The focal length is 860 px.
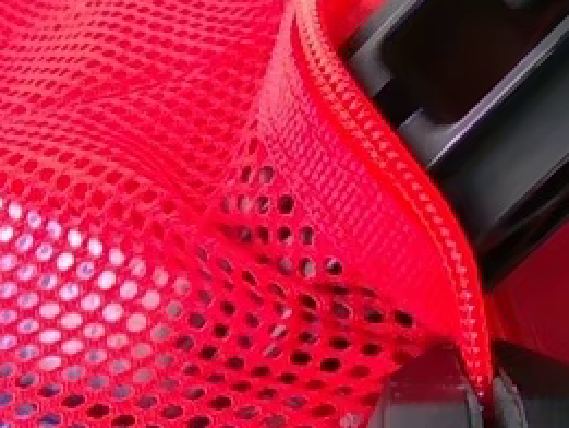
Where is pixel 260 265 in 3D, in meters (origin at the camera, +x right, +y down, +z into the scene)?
(-0.003, 0.007, 0.121)

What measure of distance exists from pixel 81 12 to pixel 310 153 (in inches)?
3.62

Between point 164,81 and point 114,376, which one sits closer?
point 114,376

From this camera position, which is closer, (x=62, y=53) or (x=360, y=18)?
(x=360, y=18)

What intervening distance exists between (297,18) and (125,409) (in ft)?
0.189

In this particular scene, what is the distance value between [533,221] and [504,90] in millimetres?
19

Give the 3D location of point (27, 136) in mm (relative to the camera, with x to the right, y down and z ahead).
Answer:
(-43, -13, 154)

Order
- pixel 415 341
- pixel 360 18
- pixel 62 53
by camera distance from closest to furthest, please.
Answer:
pixel 415 341
pixel 360 18
pixel 62 53

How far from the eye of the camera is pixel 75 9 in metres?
0.189

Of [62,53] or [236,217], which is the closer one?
[236,217]

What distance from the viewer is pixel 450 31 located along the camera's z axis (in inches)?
4.18

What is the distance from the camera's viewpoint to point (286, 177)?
12.4 cm

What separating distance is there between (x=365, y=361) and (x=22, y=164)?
2.72 inches

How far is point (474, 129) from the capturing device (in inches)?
3.92

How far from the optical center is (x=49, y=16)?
0.193 metres

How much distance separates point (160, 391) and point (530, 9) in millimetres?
68

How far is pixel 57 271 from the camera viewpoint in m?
0.129

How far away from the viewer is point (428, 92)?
10.7 centimetres

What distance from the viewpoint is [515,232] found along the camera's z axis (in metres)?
0.107

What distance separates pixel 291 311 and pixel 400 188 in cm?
2.8

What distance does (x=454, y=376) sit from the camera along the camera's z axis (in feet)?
0.269

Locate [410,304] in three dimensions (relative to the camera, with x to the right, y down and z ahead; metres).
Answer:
(0.016, 0.011, 0.104)

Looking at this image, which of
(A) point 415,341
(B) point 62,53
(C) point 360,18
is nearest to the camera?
(A) point 415,341
